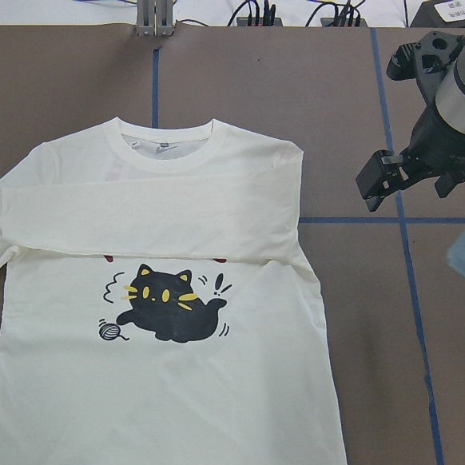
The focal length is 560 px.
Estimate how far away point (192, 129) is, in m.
0.955
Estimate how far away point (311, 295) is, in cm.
85.4
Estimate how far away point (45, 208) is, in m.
0.895
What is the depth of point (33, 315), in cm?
83.8
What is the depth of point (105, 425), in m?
0.779
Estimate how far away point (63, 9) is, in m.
1.197
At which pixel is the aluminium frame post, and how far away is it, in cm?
(154, 18), 99.3 cm
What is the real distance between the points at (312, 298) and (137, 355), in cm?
28.0
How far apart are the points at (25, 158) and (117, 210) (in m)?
0.182
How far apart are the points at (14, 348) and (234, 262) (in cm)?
35.6
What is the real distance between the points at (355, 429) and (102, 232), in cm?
47.9
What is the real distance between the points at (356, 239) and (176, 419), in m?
0.406
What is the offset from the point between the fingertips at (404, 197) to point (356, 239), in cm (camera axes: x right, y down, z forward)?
0.7, 3.5, 19.8
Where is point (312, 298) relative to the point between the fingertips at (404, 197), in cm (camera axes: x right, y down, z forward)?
-7.4, 12.8, 15.6
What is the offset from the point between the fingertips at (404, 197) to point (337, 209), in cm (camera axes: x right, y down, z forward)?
-1.9, -1.5, 21.4
